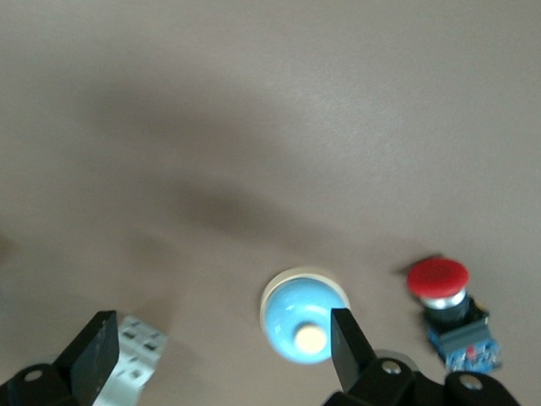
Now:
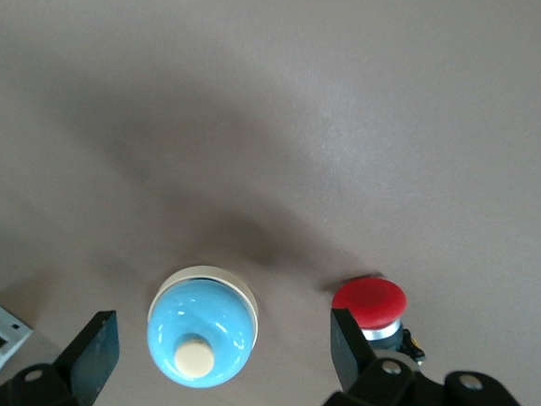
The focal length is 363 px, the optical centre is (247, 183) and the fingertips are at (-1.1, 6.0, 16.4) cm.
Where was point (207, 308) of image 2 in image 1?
[310, 300]
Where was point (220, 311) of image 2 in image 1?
[319, 300]
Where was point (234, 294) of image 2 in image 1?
[325, 286]
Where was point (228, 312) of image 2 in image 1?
[325, 301]
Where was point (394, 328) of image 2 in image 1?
[461, 296]
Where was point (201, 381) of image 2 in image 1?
[316, 356]
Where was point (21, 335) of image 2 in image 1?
[161, 340]
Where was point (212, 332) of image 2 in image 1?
[318, 317]
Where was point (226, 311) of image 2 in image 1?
[324, 300]
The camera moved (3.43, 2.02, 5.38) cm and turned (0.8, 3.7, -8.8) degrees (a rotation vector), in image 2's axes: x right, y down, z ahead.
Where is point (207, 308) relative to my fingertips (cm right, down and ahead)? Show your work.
In image 1: (310, 300)
Lens distortion: small
Corrected for the turn = (310, 300) rotated by (-0.8, -3.7, 8.8) degrees = (268, 311)
Shift in x = 268 - 207 = 61 px
Pixels from centre = 268 - 247 = 21 px
Depth = (focal length * move right - pixels from centre * move ahead) / shift = (363 * 3.43 - 21 * 5.38) / 61 = (1245.09 - 112.98) / 61 = 1132.11 / 61 = 18.6 cm
Right of the camera = (x - centre x) * depth / focal length = (207 - 247) * 18.6 / 363 = -2.0 cm
Down from the camera = (y - centre y) * depth / focal length = (308 - 183) * 18.6 / 363 = 6.4 cm
From the fingertips = (right, down, depth) - fingertips = (-2.0, 6.4, 18.6) - (-1.1, 6.0, 16.4) = (-0.9, 0.4, 2.2) cm
If I closed now, would that point be between the fingertips? no
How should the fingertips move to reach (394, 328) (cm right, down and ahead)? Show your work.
In image 1: (461, 296)
Lens distortion: small, but the parallax is too slight for a reliable depth
Depth by eye: about 17.9 cm
Right of the camera = (x - centre x) * depth / focal length = (394 - 247) * 17.9 / 363 = 7.2 cm
Down from the camera = (y - centre y) * depth / focal length = (328 - 183) * 17.9 / 363 = 7.2 cm
From the fingertips = (right, down, depth) - fingertips = (7.2, 7.2, 17.9) - (-1.1, 6.0, 16.4) = (8.3, 1.2, 1.5) cm
If I closed now, would that point be between the fingertips? no
